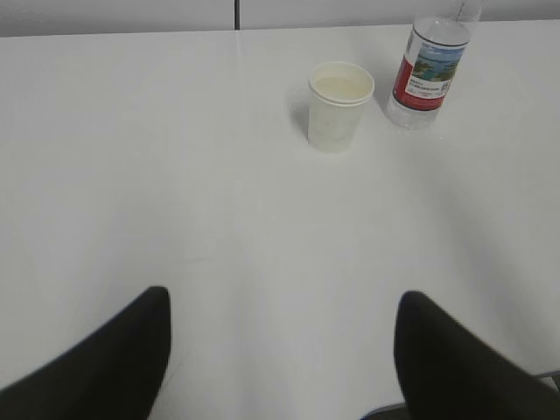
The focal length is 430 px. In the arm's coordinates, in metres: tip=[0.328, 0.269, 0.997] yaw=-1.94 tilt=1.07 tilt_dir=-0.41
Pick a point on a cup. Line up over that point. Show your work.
Cup: at (337, 106)
Where the gripper would land: below the picture
Error right in the picture ≈ 0.067 m
Error up in the picture ≈ 0.306 m
Picture right, in the arm's axes = (cos(yaw), sin(yaw)) = (cos(-1.94), sin(-1.94)) = (-0.361, -0.933)
Picture up, in the arm's axes = (-sin(yaw), cos(yaw)) = (0.933, -0.361)
Move = error right * picture right + error up * picture up = 0.067 * (-0.361, -0.933) + 0.306 * (0.933, -0.361) = (0.261, -0.173) m
Goal = tip + move = (0.328, 0.269) + (0.261, -0.173) = (0.589, 0.096) m
Distance to move = sqrt(0.261^2 + (-0.173)^2) = 0.313 m
Already lined up (within 0.02 m)? 0.313 >= 0.02, so no
